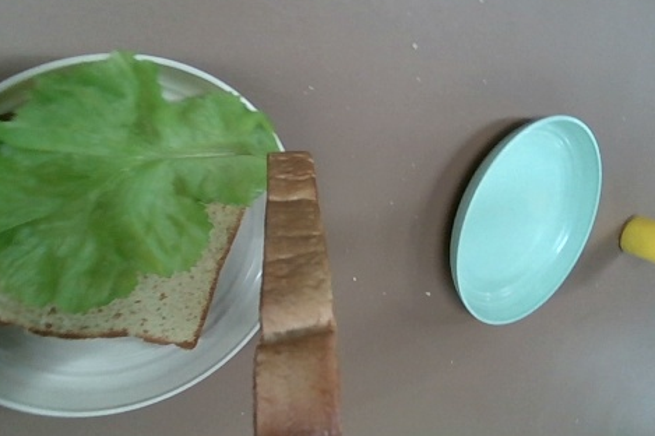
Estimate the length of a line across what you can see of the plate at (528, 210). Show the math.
Actual size ≈ 20.2 cm
Edges: (475, 316), (575, 117)
Size in pixels = √((575 - 475)² + (316 - 117)²) = 223 px
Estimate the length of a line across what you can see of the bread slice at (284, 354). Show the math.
Actual size ≈ 1.9 cm
Edges: (256, 354), (335, 354)
Size in pixels = 335 - 256 = 79 px
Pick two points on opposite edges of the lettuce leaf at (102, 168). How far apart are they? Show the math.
Actual size ≈ 10.4 cm
Edges: (60, 72), (149, 273)
Size in pixels = √((149 - 60)² + (273 - 72)²) = 220 px
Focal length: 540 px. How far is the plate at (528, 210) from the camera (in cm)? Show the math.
Distance = focal length · actual size / size in pixels = 540 · 20.2 / 223 = 48.9 cm
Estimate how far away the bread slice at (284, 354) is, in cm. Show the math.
Distance = focal length · actual size / size in pixels = 540 · 1.9 / 79 = 13.0 cm
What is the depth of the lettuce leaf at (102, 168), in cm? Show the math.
Distance = focal length · actual size / size in pixels = 540 · 10.4 / 220 = 25.5 cm
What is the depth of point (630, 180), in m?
0.643
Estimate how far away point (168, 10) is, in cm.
28.3
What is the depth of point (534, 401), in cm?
69.7
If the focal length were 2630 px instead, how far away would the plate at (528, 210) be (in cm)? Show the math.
Distance = focal length · actual size / size in pixels = 2630 · 20.2 / 223 = 238.2 cm
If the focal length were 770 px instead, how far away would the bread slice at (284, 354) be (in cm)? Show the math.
Distance = focal length · actual size / size in pixels = 770 · 1.9 / 79 = 18.5 cm
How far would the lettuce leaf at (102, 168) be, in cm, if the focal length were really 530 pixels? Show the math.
Distance = focal length · actual size / size in pixels = 530 · 10.4 / 220 = 25.1 cm
